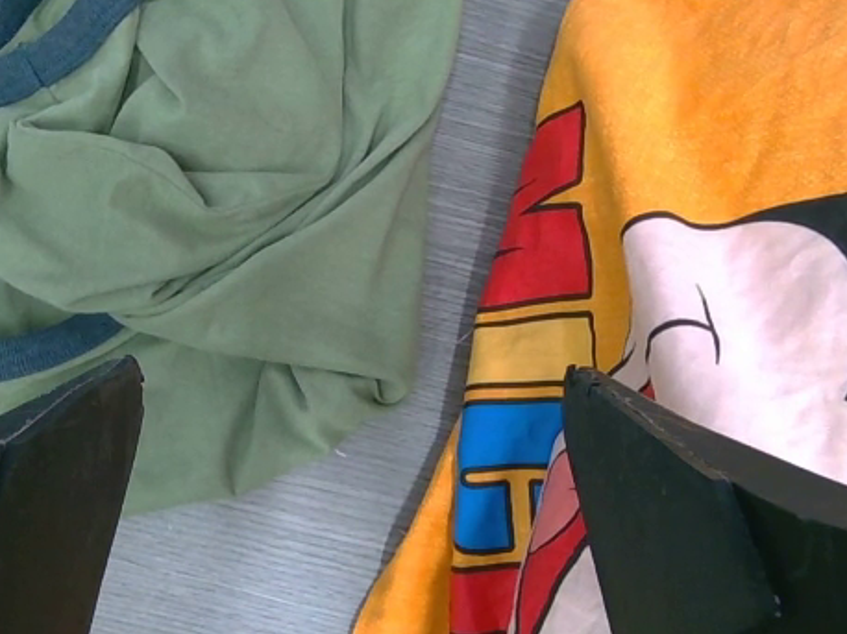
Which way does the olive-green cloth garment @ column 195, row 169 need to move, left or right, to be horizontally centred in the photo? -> right
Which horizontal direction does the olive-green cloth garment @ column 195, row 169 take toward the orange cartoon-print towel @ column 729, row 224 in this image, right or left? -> right
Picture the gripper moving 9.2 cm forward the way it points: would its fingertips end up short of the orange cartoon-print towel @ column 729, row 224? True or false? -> false
